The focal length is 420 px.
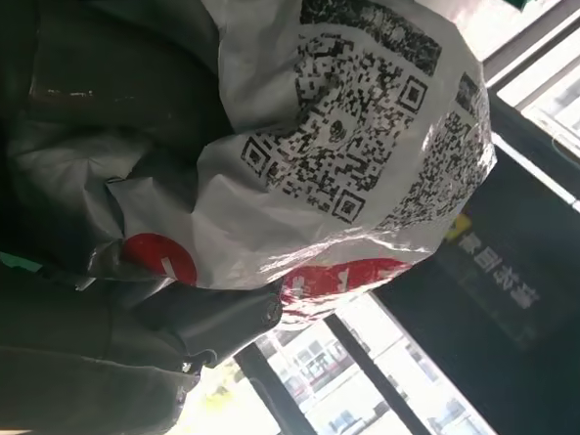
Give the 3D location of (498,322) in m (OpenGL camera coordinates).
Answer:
(0.133, -0.067, -0.285)

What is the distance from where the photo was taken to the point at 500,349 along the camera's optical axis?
0.921 feet

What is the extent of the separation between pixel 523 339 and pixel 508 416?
0.048m

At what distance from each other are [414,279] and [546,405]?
10.3 cm

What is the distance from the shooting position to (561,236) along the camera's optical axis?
0.968 feet

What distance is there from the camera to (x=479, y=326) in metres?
0.286

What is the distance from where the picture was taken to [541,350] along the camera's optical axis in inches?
10.90

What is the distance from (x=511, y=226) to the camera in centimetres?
30.1

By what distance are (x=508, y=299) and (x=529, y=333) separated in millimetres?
23

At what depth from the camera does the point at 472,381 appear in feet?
0.911

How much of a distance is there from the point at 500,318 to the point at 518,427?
6.5 centimetres

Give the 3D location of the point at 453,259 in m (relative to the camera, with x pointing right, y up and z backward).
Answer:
(0.111, -0.029, -0.301)

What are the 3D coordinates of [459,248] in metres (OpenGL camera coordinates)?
(0.115, -0.021, -0.302)

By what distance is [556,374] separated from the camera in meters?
0.272

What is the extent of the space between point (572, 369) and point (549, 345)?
1.7 centimetres

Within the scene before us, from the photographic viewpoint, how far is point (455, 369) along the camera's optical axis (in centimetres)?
28.1

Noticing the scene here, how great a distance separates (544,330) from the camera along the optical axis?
0.280 metres
